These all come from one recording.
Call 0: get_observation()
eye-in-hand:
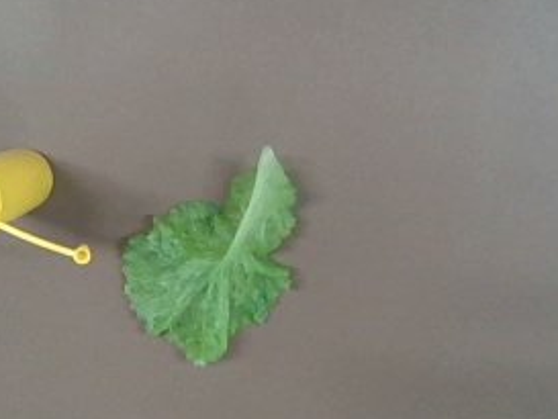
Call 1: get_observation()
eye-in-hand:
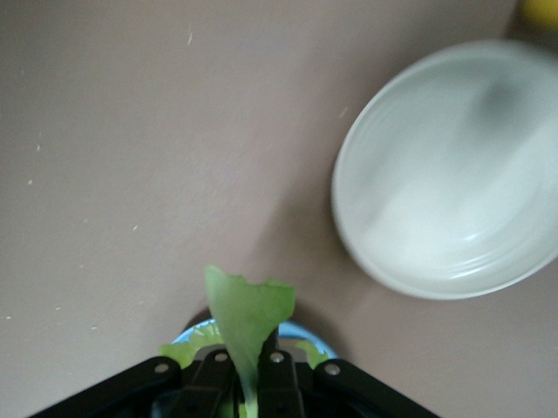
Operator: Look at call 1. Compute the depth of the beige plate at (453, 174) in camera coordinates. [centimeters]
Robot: Around 28.6 centimeters.
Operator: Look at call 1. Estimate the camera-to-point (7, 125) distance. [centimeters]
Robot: It's about 30.5 centimeters away.
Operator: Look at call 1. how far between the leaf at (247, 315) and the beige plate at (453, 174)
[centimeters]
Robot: Straight line: 23.3 centimeters.
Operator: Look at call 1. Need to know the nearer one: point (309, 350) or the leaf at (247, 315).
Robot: Should be the leaf at (247, 315).
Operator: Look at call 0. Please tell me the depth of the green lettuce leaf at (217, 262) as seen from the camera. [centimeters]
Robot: Roughly 58.6 centimeters from the viewpoint.
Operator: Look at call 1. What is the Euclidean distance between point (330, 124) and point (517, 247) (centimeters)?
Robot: They're about 19.5 centimeters apart.
